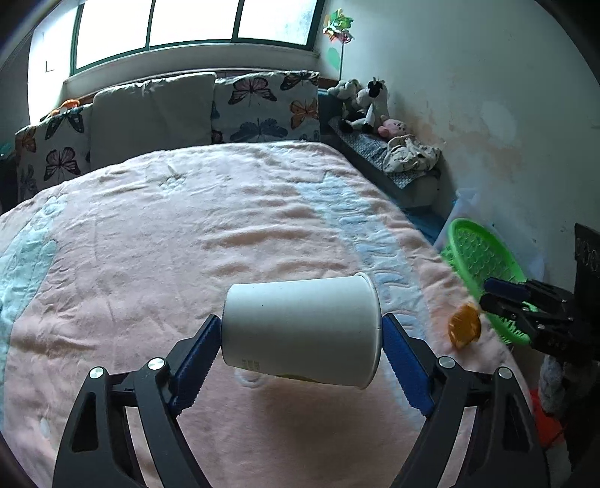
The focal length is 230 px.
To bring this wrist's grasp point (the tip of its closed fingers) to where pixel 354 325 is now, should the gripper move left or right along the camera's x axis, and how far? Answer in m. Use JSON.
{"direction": "right", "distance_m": 0.027}

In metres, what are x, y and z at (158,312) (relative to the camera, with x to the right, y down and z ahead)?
(-0.119, 0.049, 0.166)

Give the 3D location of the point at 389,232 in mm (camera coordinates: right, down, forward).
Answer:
(124, -31, 299)

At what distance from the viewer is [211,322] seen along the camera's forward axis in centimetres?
10.6

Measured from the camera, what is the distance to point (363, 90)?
100.5 cm

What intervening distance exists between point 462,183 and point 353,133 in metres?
0.631

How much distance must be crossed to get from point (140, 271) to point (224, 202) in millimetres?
137

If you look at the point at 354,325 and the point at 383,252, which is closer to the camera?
the point at 354,325

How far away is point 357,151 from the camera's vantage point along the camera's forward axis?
1.098 m

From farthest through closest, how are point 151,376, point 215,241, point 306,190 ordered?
point 306,190 > point 215,241 > point 151,376

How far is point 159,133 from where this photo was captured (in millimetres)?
724

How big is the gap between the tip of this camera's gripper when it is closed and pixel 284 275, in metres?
0.091

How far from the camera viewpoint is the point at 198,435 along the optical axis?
0.110 m

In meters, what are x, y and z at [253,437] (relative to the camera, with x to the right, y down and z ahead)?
(-0.031, 0.124, 0.119)

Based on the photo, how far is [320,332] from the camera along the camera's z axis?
0.352ft

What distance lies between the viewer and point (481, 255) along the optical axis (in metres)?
0.397

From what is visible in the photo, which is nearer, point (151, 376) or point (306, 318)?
point (151, 376)

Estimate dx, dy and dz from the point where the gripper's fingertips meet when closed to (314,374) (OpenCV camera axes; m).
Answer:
(0.008, 0.028, -0.020)

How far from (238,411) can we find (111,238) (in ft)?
0.763

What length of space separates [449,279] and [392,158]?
33.21 inches

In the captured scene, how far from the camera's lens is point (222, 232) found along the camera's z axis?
242mm

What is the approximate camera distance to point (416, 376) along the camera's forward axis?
2.83 inches

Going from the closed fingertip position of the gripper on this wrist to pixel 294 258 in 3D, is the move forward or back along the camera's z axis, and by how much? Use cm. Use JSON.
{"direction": "forward", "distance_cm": 10.6}

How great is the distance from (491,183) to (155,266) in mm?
1149

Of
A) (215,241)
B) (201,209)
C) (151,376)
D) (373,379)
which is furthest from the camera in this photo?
(201,209)

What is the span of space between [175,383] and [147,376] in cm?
1.1
